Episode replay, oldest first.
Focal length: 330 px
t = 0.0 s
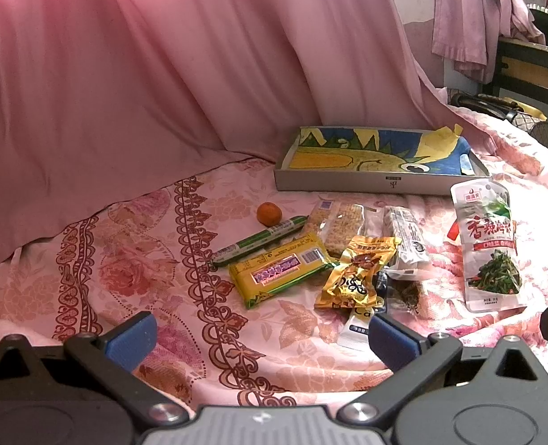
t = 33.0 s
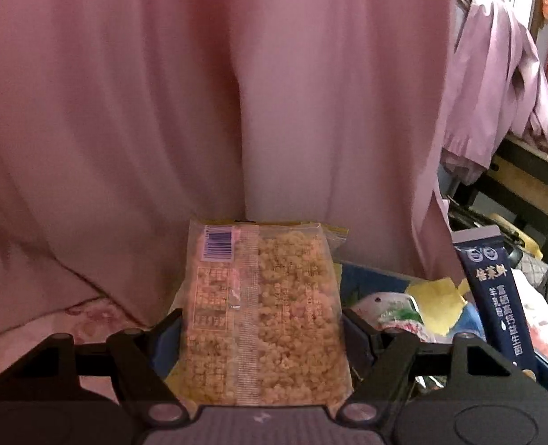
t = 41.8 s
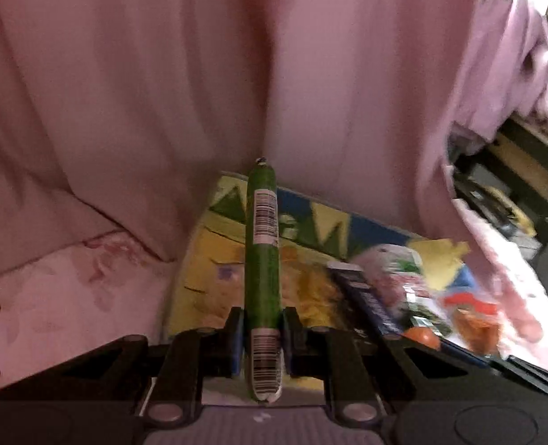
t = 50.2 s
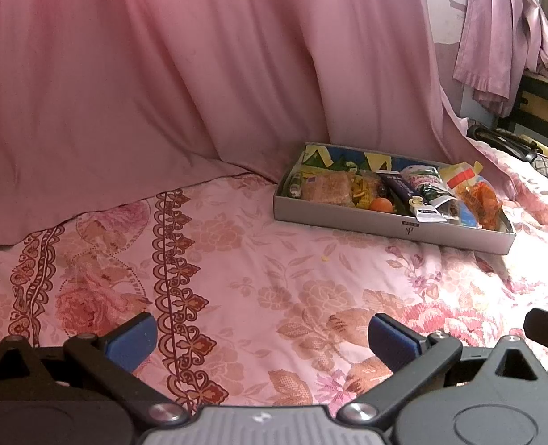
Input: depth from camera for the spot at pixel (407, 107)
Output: 60.0 centimetres
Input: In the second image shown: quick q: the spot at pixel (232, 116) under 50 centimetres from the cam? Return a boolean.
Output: true
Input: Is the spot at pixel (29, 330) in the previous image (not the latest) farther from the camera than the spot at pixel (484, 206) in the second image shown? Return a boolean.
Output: false
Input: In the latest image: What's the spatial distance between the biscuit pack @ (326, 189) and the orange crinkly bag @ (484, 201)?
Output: 24.4 centimetres
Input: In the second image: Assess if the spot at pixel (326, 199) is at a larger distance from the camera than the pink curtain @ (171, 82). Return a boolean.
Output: true
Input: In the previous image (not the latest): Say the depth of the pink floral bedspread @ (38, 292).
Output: 20.6 centimetres
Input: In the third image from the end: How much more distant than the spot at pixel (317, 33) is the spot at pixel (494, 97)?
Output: 30.7 centimetres
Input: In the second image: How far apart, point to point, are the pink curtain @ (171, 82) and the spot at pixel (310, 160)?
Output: 16.9 centimetres
